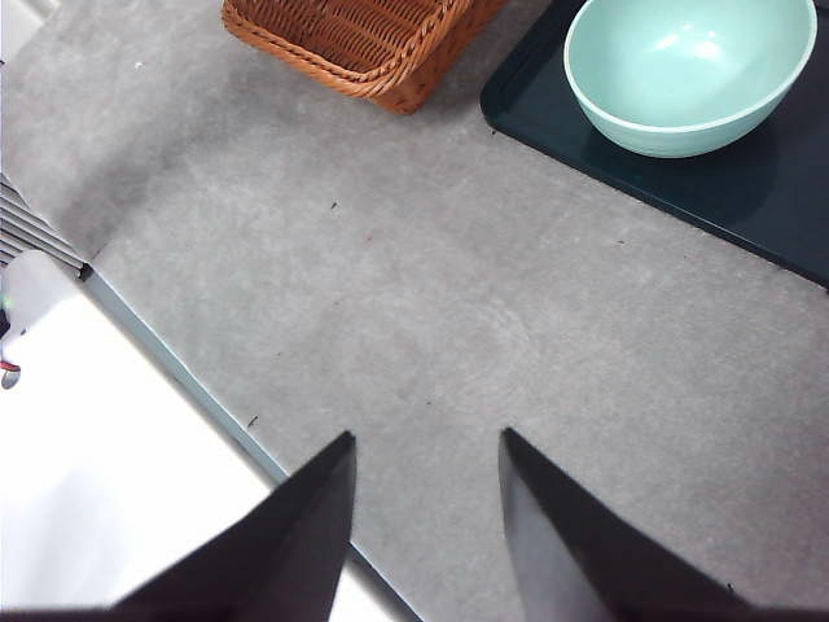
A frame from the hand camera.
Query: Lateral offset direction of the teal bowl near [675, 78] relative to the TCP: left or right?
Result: right
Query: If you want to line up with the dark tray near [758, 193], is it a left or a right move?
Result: right
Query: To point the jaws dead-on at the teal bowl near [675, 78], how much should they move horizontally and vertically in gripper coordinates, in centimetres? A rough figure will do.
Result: right 15 cm / up 7 cm
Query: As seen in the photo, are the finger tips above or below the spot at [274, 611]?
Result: above
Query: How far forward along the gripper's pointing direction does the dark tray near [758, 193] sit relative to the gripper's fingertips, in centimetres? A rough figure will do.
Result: 21 cm
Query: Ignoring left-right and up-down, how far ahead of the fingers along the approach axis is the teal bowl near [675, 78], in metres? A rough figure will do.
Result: 0.28 m
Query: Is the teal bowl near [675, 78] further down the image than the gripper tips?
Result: no
